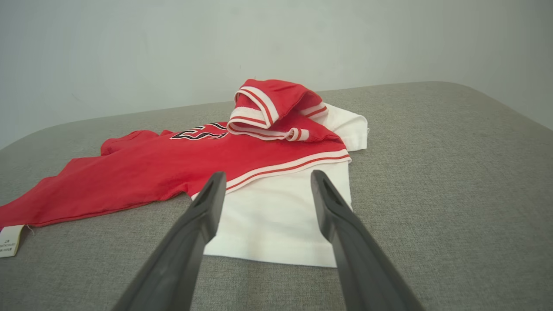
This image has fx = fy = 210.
**how far away is the point at 178,187 from the camera in this shot
[A] 367mm
[B] 210mm**
B

**How much is the distance from the point at 92,138 to the point at 178,187?
[A] 435mm
[B] 754mm
[C] 251mm**
C

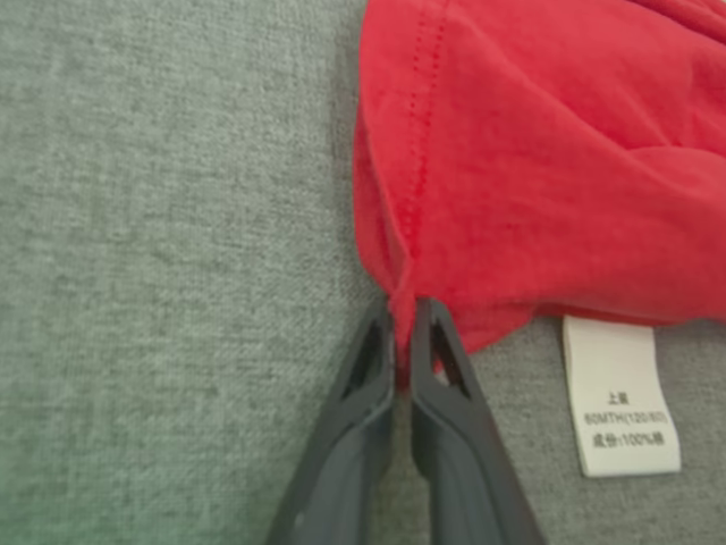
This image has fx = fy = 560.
**how far away is the point at 136,424 from the camera in this shot
[A] 78mm
[B] 41mm
[C] 150mm**
A

**How much is the distance from the point at 246,466 to the point at 91,326?
[A] 17mm
[B] 30mm**
B

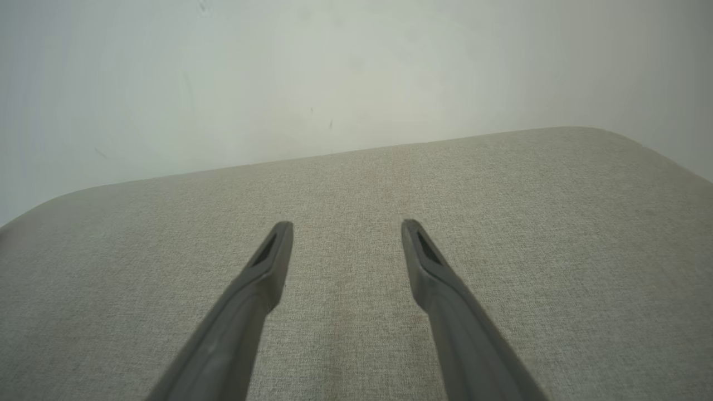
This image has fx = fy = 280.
**how far away is the point at 443,24 from the camera in this shot
[A] 235mm
[B] 457mm**
B

**How much is the distance from the point at 443,24 to the point at 402,155?
[A] 68mm
[B] 133mm
[C] 35mm
[D] 260mm**
D

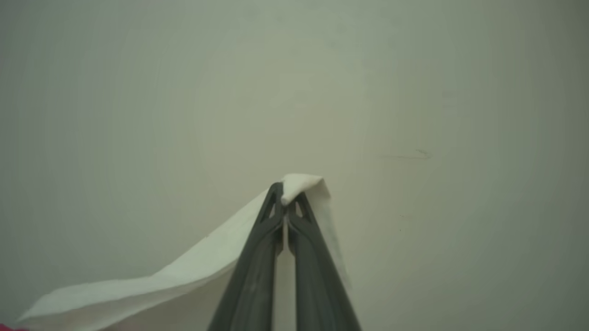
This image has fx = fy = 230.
**how far away is the point at 211,20 from the camera in this shot
[A] 1343mm
[B] 672mm
[C] 337mm
[D] 169mm**
C

